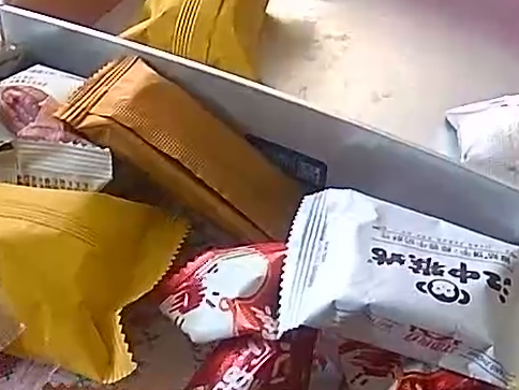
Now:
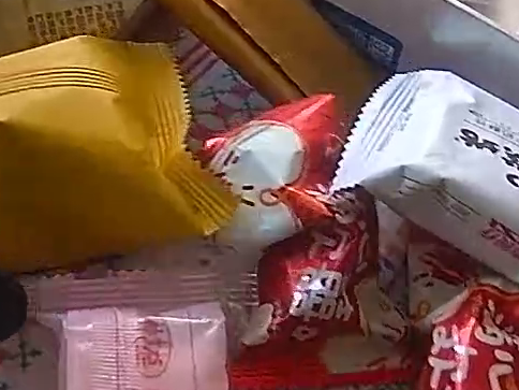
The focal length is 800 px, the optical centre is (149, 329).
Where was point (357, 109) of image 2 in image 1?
[297, 228]
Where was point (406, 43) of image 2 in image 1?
[329, 163]
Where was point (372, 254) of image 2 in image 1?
[329, 359]
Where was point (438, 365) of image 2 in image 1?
out of view
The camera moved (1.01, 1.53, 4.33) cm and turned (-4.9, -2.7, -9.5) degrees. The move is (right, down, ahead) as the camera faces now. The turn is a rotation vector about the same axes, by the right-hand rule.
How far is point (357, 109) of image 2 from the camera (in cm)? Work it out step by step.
In image 1: (297, 228)
Lens distortion: too large to triangulate
Estimated depth ~ 21.1 cm
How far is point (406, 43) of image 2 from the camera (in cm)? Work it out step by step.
In image 1: (329, 163)
Lens distortion: too large to triangulate
Estimated depth ~ 20.7 cm
